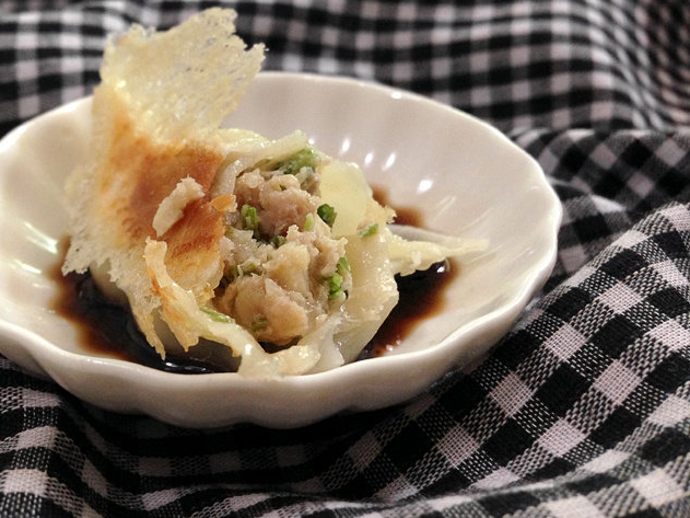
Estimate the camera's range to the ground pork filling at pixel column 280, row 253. ~0.180 m
